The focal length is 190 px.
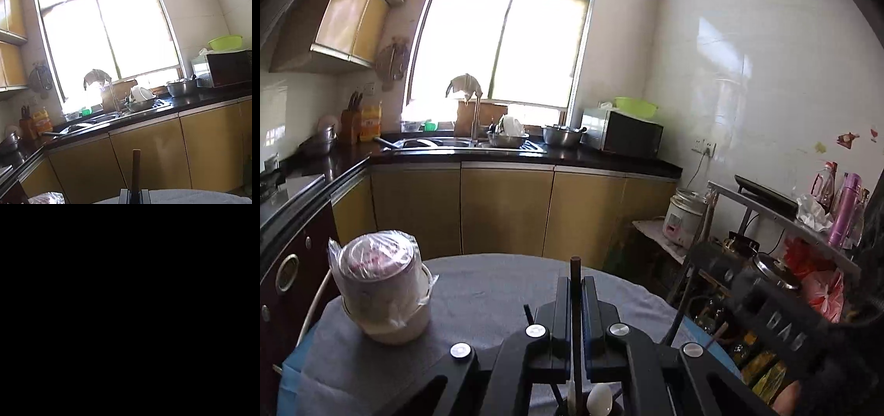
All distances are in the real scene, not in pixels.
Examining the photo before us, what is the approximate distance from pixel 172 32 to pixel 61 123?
1300 mm

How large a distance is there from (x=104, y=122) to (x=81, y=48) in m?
0.86

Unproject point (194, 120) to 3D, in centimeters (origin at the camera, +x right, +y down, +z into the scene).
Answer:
(40.3, 9.7, 104.5)

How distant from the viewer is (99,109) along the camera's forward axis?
1664mm

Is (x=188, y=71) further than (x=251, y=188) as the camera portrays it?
Yes

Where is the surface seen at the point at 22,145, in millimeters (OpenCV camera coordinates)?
(-888, 324, 1371)

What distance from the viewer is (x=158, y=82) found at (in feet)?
5.47

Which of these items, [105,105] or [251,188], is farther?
[105,105]

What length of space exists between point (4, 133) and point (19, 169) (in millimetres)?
882

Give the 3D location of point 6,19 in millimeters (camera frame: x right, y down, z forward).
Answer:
(-978, -762, 1215)

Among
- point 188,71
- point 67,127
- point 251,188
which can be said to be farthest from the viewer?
point 188,71

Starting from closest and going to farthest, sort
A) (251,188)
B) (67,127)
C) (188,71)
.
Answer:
(251,188), (67,127), (188,71)

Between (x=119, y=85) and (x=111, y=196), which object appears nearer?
(x=111, y=196)

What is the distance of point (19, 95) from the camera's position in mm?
1591

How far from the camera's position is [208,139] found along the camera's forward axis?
41.46 inches

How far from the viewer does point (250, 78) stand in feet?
3.91

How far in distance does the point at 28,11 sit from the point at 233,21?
193.4 cm

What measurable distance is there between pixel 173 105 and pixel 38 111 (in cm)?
119.4

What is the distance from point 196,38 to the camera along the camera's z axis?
1.56 m

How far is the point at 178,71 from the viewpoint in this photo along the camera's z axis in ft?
5.44

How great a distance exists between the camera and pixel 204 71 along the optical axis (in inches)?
51.19

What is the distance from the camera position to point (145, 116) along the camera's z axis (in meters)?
1.05

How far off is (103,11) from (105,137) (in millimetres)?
1217
